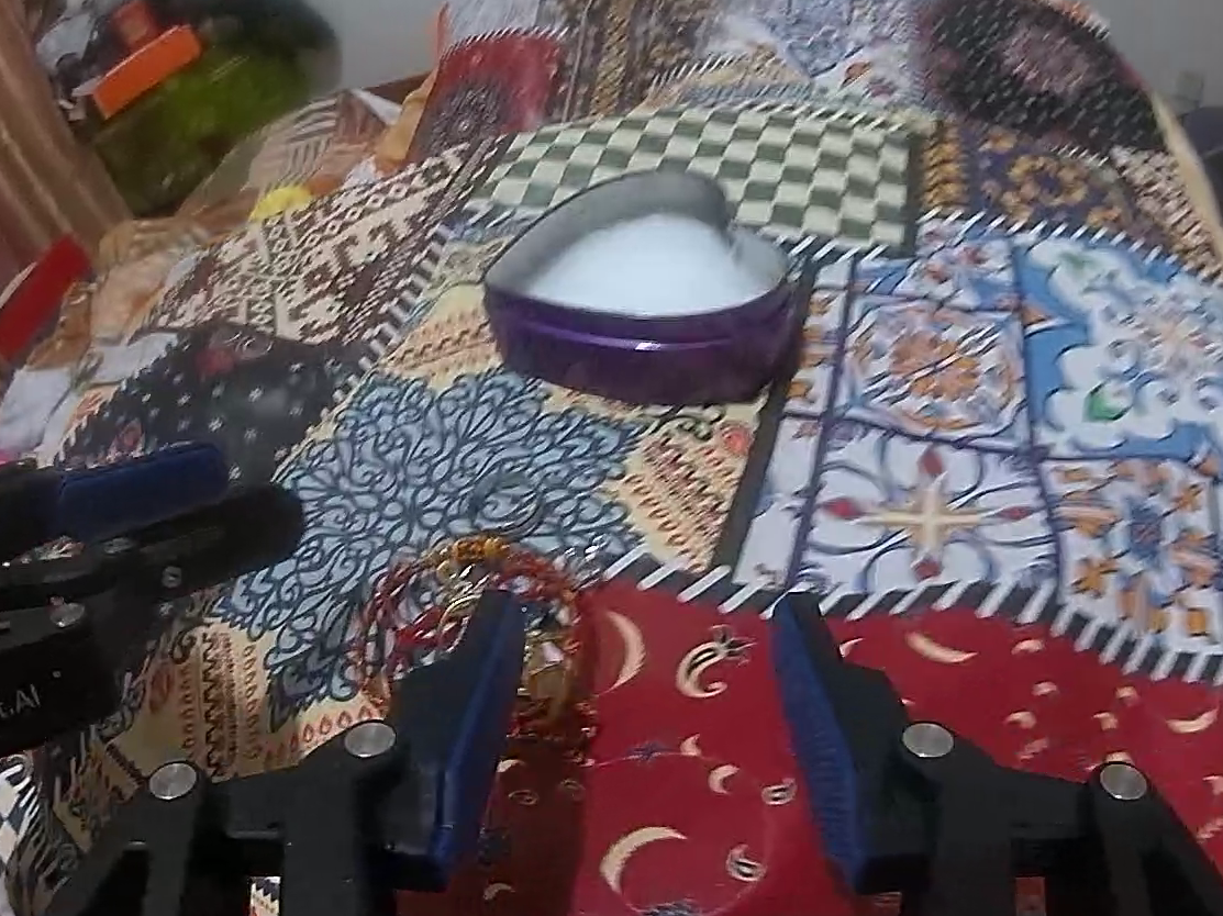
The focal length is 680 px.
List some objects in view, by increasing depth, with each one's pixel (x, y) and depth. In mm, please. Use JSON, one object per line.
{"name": "red beaded bracelet", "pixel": [384, 648], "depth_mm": 158}
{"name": "purple heart-shaped box", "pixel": [731, 353], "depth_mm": 202}
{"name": "orange box", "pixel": [148, 66], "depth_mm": 1060}

